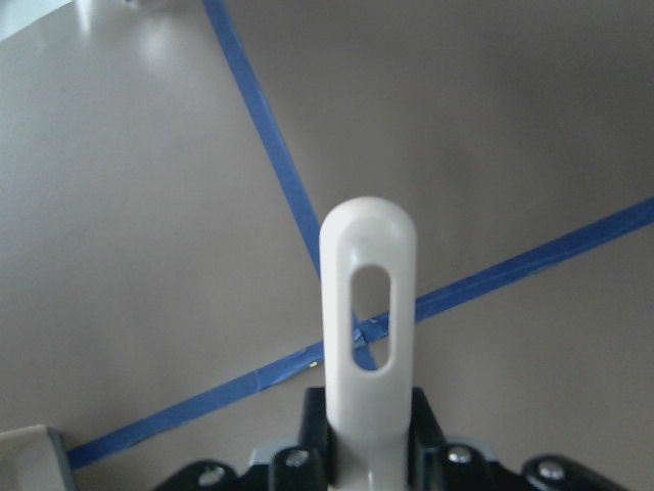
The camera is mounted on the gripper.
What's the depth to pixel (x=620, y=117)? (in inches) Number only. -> 8.3
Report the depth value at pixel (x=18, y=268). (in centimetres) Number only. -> 25.8
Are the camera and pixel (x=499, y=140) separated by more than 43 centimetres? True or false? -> False.
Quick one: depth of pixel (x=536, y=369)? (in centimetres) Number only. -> 20.3
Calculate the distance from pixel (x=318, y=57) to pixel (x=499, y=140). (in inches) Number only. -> 3.9
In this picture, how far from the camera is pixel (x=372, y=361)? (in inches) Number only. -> 8.5
